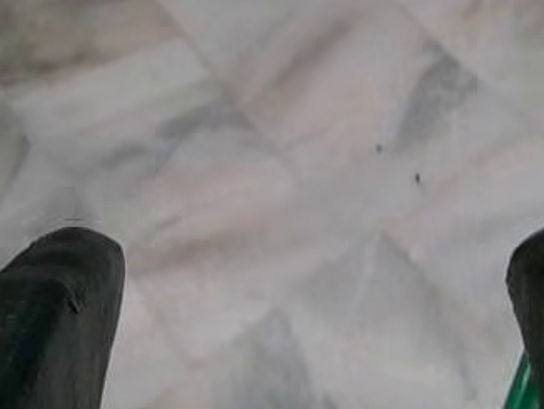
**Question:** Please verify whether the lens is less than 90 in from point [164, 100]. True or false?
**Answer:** true

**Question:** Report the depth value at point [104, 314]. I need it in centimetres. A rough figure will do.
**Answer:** 9 cm

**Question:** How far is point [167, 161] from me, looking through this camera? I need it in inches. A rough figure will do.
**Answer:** 40 in

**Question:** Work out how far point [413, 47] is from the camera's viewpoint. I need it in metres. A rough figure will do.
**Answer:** 1.08 m

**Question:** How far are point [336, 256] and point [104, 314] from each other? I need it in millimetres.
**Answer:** 828 mm

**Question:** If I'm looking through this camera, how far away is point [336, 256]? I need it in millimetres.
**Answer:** 908 mm

